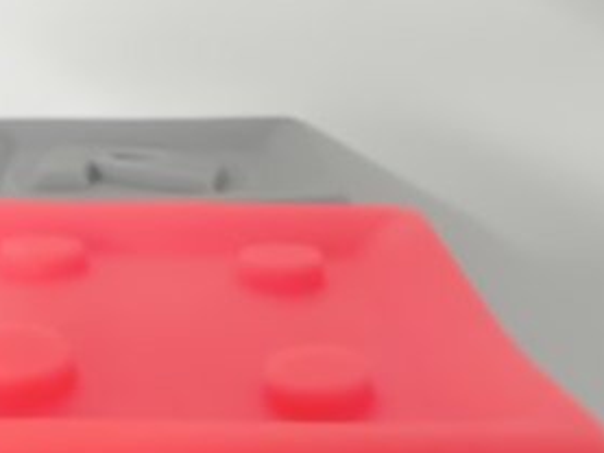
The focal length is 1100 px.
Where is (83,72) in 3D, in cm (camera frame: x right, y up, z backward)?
(-3.5, 2.5, -17.6)

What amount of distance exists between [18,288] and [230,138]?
0.301ft

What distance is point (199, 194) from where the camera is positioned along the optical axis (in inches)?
5.65

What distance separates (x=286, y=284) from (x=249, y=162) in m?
0.078

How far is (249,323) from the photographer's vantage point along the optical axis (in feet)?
0.279

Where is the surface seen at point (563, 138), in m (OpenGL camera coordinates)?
(0.043, 0.014, -0.189)

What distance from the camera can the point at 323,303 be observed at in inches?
3.53

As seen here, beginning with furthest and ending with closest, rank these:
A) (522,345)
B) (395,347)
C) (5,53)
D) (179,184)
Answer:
(522,345), (5,53), (179,184), (395,347)

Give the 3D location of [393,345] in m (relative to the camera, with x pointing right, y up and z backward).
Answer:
(0.007, -0.009, -0.083)

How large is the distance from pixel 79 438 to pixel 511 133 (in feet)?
0.436

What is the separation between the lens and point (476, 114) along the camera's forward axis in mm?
186

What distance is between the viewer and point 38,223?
0.098 metres

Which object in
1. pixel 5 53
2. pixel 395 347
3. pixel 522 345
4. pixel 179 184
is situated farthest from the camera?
pixel 522 345

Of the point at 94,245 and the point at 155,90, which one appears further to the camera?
the point at 155,90

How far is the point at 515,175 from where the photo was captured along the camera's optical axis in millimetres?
189

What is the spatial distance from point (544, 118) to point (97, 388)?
129 mm

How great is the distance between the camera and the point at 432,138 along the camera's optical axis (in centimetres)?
18.6

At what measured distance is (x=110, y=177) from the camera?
151 mm

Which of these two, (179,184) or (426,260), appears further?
(179,184)

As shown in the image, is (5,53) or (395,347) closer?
(395,347)

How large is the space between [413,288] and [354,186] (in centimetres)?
9.4

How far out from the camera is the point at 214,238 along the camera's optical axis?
100 mm

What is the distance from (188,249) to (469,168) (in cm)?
9.8
